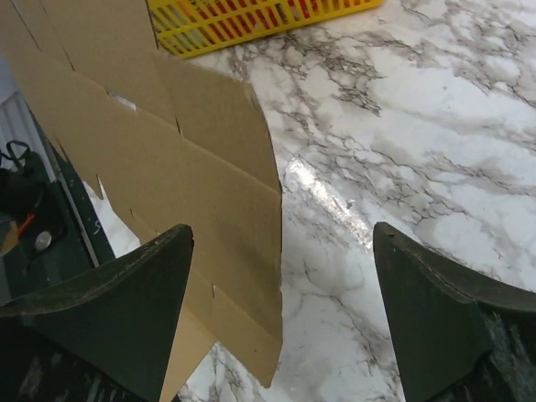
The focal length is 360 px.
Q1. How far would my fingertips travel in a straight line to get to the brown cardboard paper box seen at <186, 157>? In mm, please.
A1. approx. 53 mm

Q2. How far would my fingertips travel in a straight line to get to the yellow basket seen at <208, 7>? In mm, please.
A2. approx. 437 mm

